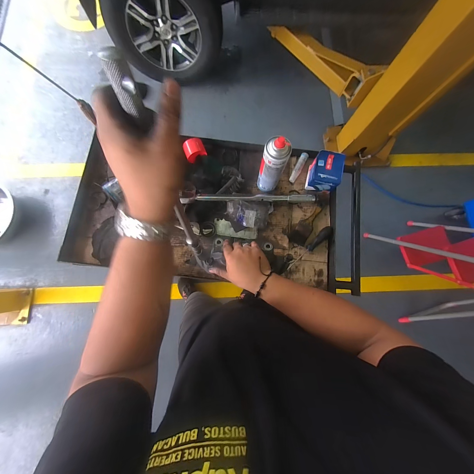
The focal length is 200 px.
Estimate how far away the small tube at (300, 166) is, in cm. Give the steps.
Endpoints: (306, 152), (290, 183)
True span: about 11.4 cm
Span in the image = sqrt((306 - 290)^2 + (183 - 152)^2) = 35 px
Distance from the camera = focal length * true span / span in the image = 200 * 11.4 / 35 = 65.1 cm
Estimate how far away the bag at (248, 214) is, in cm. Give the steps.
Endpoints: (226, 206), (271, 210)
True span: about 13.7 cm
Span in the image = sqrt((271 - 226)^2 + (210 - 206)^2) = 45 px
Distance from the camera = focal length * true span / span in the image = 200 * 13.7 / 45 = 60.9 cm
